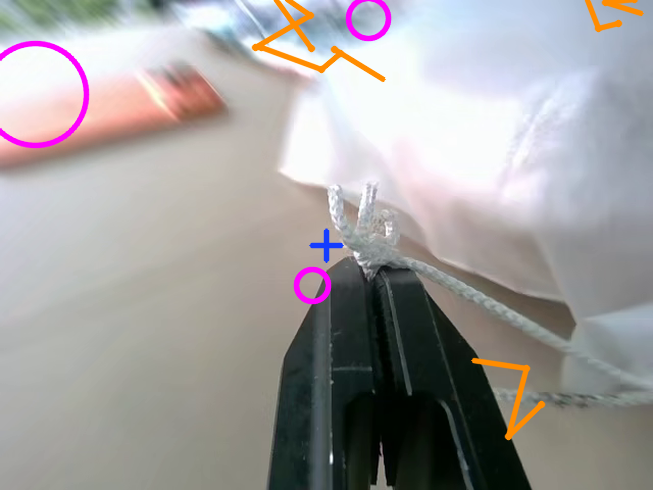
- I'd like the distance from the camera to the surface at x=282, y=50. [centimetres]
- 33 centimeters
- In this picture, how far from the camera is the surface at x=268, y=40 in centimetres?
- 34 centimeters
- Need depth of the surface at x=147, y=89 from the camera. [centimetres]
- 29 centimeters
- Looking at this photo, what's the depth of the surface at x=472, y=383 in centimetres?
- 6 centimeters
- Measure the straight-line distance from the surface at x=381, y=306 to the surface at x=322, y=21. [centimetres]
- 33 centimeters
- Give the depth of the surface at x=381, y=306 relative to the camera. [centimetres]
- 7 centimeters
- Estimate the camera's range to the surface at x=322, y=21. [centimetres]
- 33 centimeters
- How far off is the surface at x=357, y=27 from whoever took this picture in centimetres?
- 33 centimeters
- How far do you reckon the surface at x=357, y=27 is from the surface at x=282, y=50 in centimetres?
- 7 centimeters
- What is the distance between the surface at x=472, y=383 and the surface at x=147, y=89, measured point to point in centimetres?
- 30 centimeters
